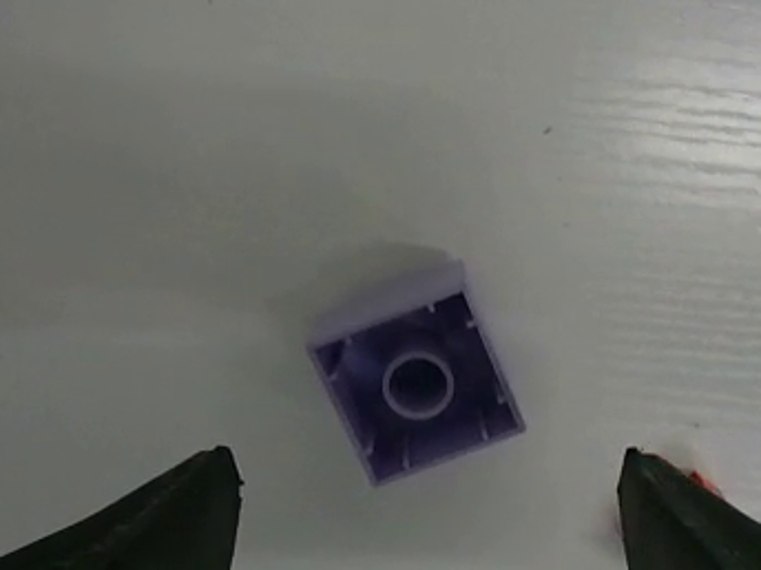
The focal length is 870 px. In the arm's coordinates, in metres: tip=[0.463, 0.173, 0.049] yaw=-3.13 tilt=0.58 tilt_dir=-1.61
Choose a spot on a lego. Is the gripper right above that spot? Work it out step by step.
Lego: at (403, 356)
Where the gripper would land: (425, 440)
Offset right in the image ~ -0.004 m
Offset up in the image ~ 0.017 m
Image right, in the arm's axes = (cos(yaw), sin(yaw)) = (cos(-3.13), sin(-3.13)) = (-1.000, -0.012)
Image up, in the arm's axes = (-sin(yaw), cos(yaw)) = (0.012, -1.000)
Move = offset right * image right + offset up * image up = -0.004 * (-1.000, -0.012) + 0.017 * (0.012, -1.000) = (0.004, -0.017) m
Target = tip + move = (0.463, 0.173) + (0.004, -0.017) = (0.467, 0.156) m
Distance to move = sqrt(0.004**2 + (-0.017)**2) = 0.017 m
Lined up (within 0.02 m)? 0.017 < 0.02, so yes
